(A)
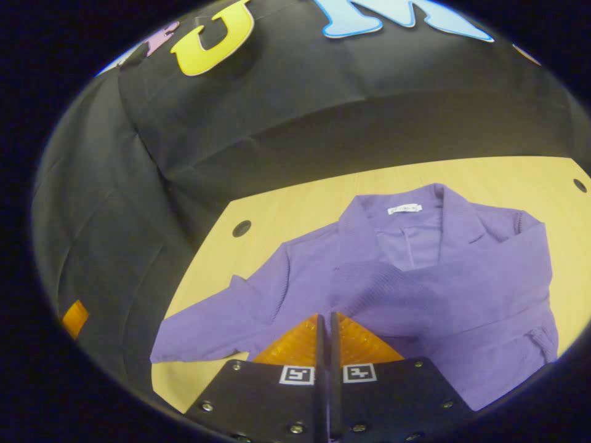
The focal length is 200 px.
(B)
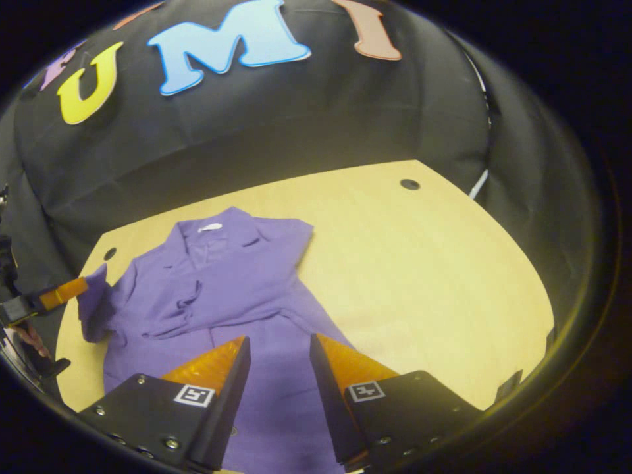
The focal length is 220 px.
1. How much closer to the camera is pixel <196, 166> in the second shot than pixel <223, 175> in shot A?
10.7 cm
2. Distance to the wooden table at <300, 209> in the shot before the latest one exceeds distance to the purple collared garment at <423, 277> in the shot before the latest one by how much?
approximately 24.5 cm
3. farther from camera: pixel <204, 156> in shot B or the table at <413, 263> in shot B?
pixel <204, 156> in shot B
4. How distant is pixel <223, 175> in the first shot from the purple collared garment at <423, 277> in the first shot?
approximately 58.9 cm
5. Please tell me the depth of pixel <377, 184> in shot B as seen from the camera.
approximately 53.1 cm
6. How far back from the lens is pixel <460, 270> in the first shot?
approximately 16.1 cm
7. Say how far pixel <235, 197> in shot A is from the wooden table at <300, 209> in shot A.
approximately 31.7 cm
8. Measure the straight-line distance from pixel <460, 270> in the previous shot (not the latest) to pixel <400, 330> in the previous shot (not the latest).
approximately 11.0 cm
